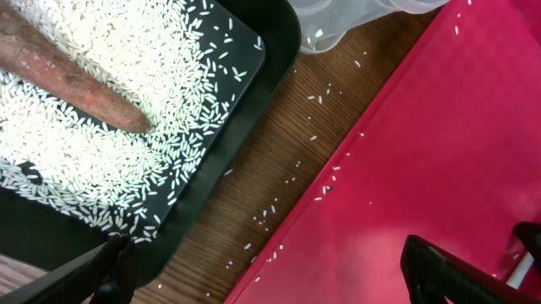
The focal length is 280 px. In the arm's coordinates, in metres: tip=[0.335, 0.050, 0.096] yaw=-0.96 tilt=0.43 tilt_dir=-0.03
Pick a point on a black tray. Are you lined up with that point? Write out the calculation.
Black tray: pixel (254, 111)
Going straight down, the gripper lands at: (229, 182)
Offset right in the picture ≈ 0.012 m
Offset up in the picture ≈ 0.050 m
Picture right, in the arm's axes = (cos(yaw), sin(yaw)) = (cos(-0.96), sin(-0.96)) = (0.574, -0.819)
Picture up, in the arm's axes = (-sin(yaw), cos(yaw)) = (0.819, 0.574)
Move = offset right · picture right + offset up · picture up = 0.012 · (0.574, -0.819) + 0.050 · (0.819, 0.574) = (0.048, 0.019) m
Target = tip + move = (0.335, 0.050) + (0.048, 0.019) = (0.383, 0.069) m
Length of the move = √(0.048² + 0.019²) = 0.052 m
Lined up (within 0.02 m)? 0.052 ≥ 0.02, so no
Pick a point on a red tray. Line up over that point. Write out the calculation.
Red tray: pixel (423, 170)
Going straight down, the gripper lands at: (229, 182)
Offset right in the picture ≈ 0.170 m
Offset up in the picture ≈ 0.003 m
Picture right, in the arm's axes = (cos(yaw), sin(yaw)) = (cos(-0.96), sin(-0.96)) = (0.574, -0.819)
Picture up, in the arm's axes = (-sin(yaw), cos(yaw)) = (0.819, 0.574)
Move = offset right · picture right + offset up · picture up = 0.170 · (0.574, -0.819) + 0.003 · (0.819, 0.574) = (0.100, -0.138) m
Target = tip + move = (0.335, 0.050) + (0.100, -0.138) = (0.435, -0.088) m
Length of the move = √(0.100² + (-0.138)²) = 0.170 m
Lined up already (within 0.02 m)? 0.170 ≥ 0.02, so no
